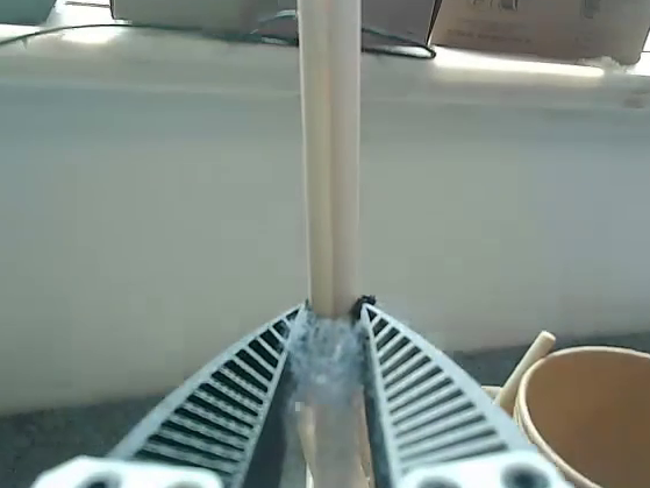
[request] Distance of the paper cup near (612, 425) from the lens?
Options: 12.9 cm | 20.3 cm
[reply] 20.3 cm
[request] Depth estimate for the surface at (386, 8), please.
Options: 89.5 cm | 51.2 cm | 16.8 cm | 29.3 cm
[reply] 29.3 cm
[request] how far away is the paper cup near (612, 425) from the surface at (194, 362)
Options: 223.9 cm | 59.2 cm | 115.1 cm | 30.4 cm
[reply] 30.4 cm
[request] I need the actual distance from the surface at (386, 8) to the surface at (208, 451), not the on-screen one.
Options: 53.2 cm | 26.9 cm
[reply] 26.9 cm
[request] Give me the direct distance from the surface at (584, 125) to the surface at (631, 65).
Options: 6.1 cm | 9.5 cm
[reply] 6.1 cm
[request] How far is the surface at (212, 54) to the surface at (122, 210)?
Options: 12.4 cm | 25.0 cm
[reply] 12.4 cm
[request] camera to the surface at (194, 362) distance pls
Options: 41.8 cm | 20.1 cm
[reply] 41.8 cm
